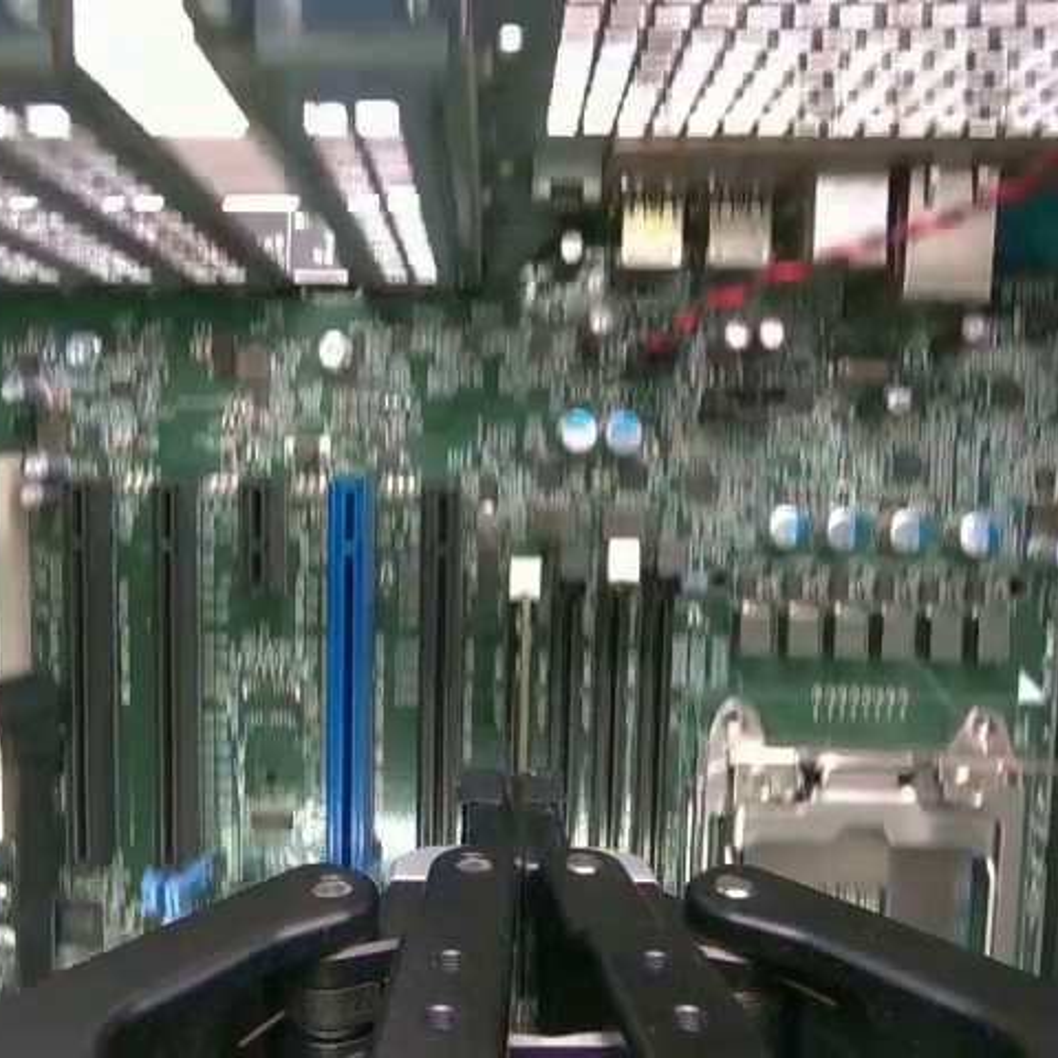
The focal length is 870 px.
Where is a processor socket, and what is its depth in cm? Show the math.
Position in the image: (913, 836)
Opposite edges: (700, 824), (1024, 836)
Span in the image = √((1024 − 700)² + (836 − 824)²) = 324 px
Actual span ≈ 7.4 cm
Depth = focal length × actual span / span in the image = 870 × 7.4 / 324 = 19.9 cm
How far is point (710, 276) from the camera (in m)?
0.188
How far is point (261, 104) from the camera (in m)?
0.101
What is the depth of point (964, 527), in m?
0.187
